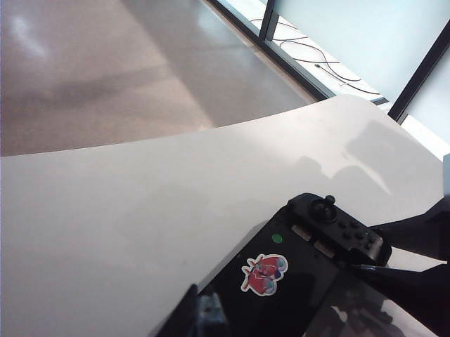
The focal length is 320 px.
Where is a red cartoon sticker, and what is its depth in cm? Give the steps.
Pixel: (268, 269)
Edges: (263, 296), (265, 255)
Size in pixels = √((265 - 263)² + (296 - 255)²) = 41 px
Real size ≈ 3.5 cm
Depth = focal length × real size / size in pixels = 320 × 3.5 / 41 = 27.3 cm
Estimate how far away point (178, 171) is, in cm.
37.1
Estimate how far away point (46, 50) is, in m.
1.674
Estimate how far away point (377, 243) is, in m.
0.307
